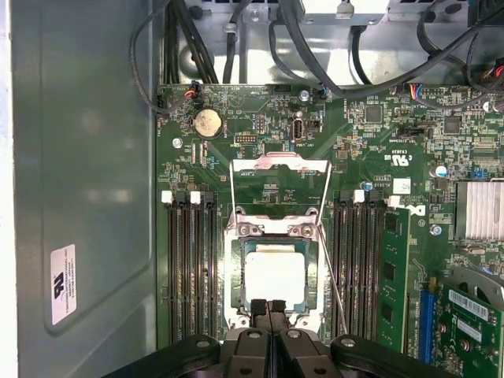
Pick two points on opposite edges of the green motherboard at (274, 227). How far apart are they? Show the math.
Physical size ≈ 24.0 cm
Edge pixels: (156, 224), (484, 233)
Size in pixels = √((484 - 156)² + (233 - 224)²) = 328 px
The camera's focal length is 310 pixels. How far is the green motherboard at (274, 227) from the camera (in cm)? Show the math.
Distance from the camera = focal length × physical size / size in pixels = 310 × 24.0 / 328 = 22.7 cm
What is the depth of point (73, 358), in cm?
13.8
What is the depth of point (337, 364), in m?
0.104
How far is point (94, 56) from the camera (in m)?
0.152
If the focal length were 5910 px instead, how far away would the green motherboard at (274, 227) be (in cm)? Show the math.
Distance from the camera = focal length × physical size / size in pixels = 5910 × 24.0 / 328 = 432.4 cm
